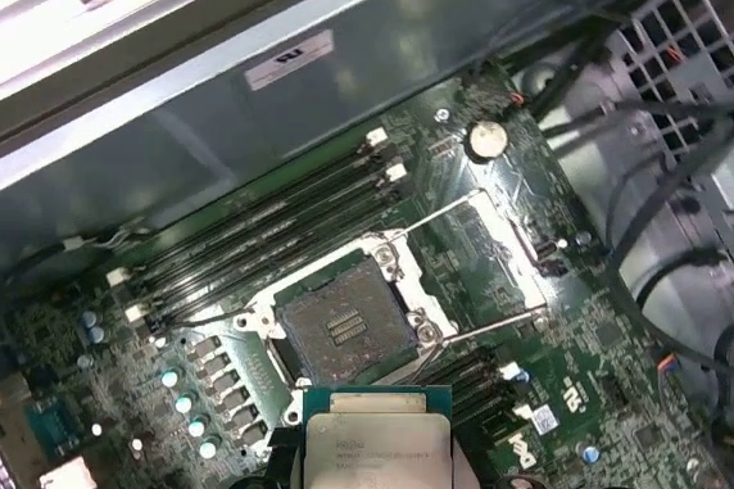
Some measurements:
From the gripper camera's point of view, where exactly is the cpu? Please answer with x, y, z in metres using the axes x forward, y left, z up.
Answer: (0.144, -0.008, -0.064)
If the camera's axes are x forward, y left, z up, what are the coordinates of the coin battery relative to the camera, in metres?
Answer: (0.271, -0.074, 0.061)
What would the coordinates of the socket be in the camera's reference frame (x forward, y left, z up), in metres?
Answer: (0.268, 0.000, -0.034)
